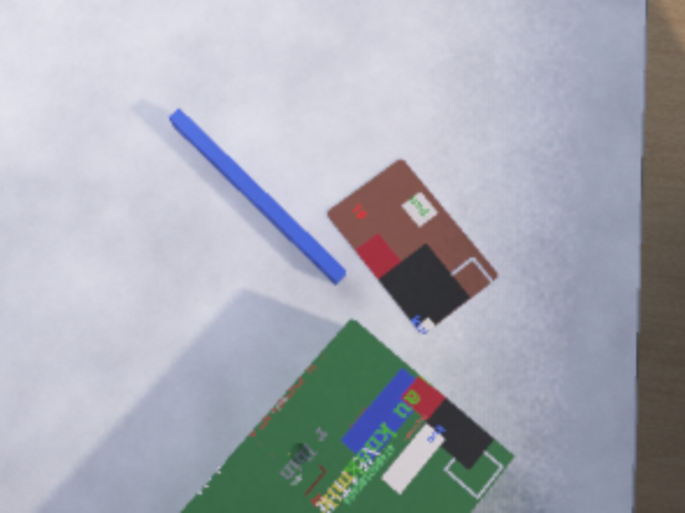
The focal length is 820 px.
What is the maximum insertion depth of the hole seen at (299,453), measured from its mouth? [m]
0.003 meters
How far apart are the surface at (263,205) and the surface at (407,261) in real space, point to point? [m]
0.083 meters
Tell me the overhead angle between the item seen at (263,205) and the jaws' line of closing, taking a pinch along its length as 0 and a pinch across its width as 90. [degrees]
44°
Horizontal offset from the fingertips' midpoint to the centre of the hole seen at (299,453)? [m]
0.043 meters
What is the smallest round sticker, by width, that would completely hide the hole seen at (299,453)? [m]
0.009 meters
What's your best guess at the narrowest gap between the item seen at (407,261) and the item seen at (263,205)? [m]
0.012 meters
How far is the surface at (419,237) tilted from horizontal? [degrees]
0°
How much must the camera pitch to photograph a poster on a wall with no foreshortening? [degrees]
76°
